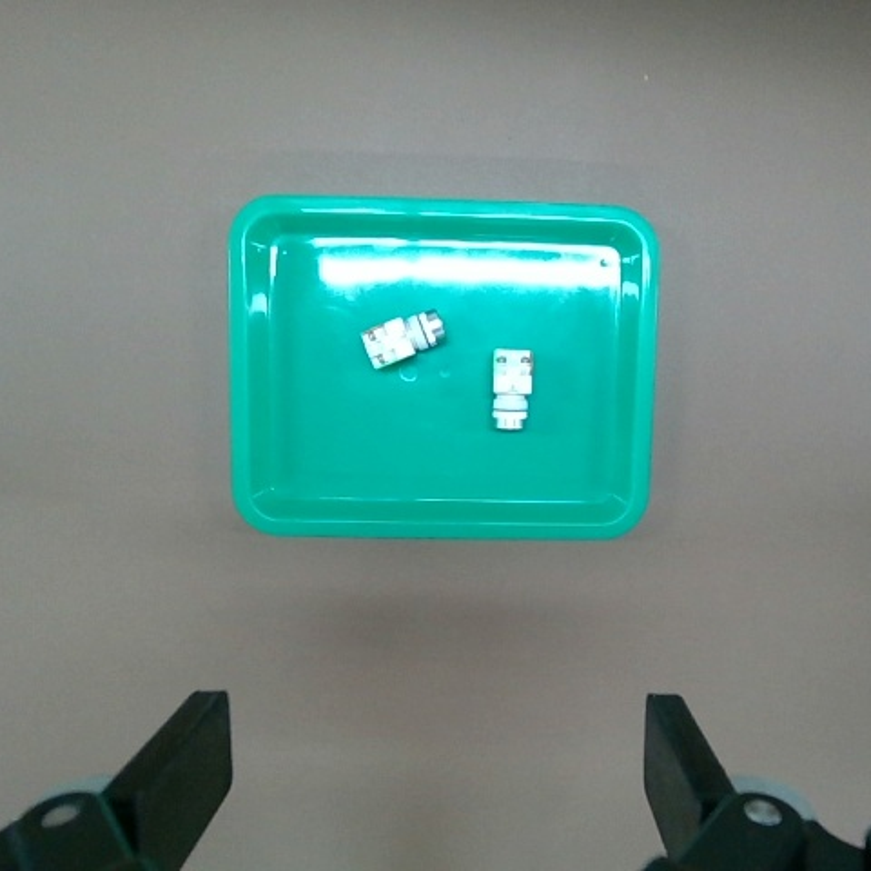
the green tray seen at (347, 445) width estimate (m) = 0.329
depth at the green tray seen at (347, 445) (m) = 0.582
